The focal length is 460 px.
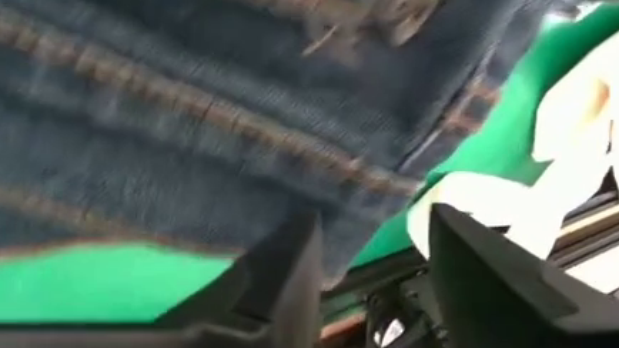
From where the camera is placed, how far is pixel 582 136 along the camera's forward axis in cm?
30.6

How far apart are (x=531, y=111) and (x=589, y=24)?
0.066 meters

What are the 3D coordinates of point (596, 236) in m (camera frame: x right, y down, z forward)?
(0.266, 0.057, 0.413)

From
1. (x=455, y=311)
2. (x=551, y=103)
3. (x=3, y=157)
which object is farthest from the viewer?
(x=551, y=103)

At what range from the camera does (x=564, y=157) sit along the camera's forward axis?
30.9 cm

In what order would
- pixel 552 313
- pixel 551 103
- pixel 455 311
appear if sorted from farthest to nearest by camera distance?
1. pixel 551 103
2. pixel 455 311
3. pixel 552 313

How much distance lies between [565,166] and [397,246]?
0.432 ft

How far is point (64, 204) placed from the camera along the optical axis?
0.180 meters

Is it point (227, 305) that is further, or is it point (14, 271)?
point (14, 271)

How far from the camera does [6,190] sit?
0.173 meters

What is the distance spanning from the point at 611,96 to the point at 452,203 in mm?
128

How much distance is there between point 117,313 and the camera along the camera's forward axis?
0.229 m

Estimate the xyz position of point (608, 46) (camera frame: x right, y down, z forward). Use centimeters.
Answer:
(18.9, -8.0, 27.6)

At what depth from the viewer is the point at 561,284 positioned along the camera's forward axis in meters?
0.066

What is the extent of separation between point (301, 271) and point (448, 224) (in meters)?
0.034

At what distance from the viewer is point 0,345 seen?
1.43 inches

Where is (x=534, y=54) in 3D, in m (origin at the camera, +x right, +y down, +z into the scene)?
(0.138, -0.073, 0.272)

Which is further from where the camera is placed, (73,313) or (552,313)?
(73,313)

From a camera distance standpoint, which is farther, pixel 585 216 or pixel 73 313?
pixel 585 216

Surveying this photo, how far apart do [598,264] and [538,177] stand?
17.3cm

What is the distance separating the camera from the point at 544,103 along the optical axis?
0.292m

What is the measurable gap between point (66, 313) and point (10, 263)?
3.6 centimetres

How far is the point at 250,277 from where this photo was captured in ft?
0.225
